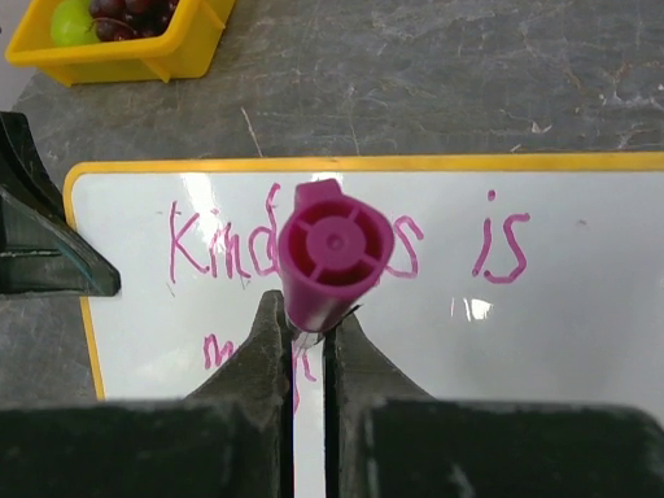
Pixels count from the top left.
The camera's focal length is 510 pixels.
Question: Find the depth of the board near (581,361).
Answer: In camera coordinates, the board near (581,361) has a depth of 17.3 centimetres.

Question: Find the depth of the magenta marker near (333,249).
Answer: In camera coordinates, the magenta marker near (333,249) has a depth of 6.2 centimetres.

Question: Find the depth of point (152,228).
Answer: In camera coordinates, point (152,228) has a depth of 24.6 centimetres.

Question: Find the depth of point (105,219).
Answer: In camera coordinates, point (105,219) has a depth of 25.8 centimetres.

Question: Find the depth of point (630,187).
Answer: In camera coordinates, point (630,187) has a depth of 15.6 centimetres.

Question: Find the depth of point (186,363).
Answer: In camera coordinates, point (186,363) has a depth of 26.0 centimetres.

